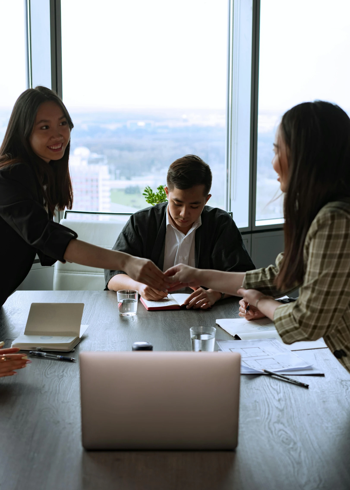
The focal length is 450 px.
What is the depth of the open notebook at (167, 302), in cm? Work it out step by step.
Edges: (139, 300), (189, 295)
Actual size ≈ 21.3 cm
Apparent size = √((189 - 139)² + (300 - 295)²) = 50 px
Distance from the camera = focal length × actual size / apparent size = 450 × 21.3 / 50 = 191.7 cm
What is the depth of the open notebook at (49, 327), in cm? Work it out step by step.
Edges: (11, 347), (83, 304)
Actual size ≈ 28.3 cm
Apparent size = √((83 - 11)² + (347 - 304)²) = 84 px
Distance from the camera = focal length × actual size / apparent size = 450 × 28.3 / 84 = 151.6 cm
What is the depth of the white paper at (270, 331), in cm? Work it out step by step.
Edges: (215, 320), (326, 345)
Actual size ≈ 40.1 cm
Apparent size = √((326 - 215)² + (345 - 320)²) = 114 px
Distance from the camera = focal length × actual size / apparent size = 450 × 40.1 / 114 = 158.3 cm
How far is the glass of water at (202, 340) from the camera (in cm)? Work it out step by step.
Edges: (190, 339), (215, 339)
Actual size ≈ 7.3 cm
Apparent size = 215 - 190 = 25 px
Distance from the camera = focal length × actual size / apparent size = 450 × 7.3 / 25 = 131.4 cm
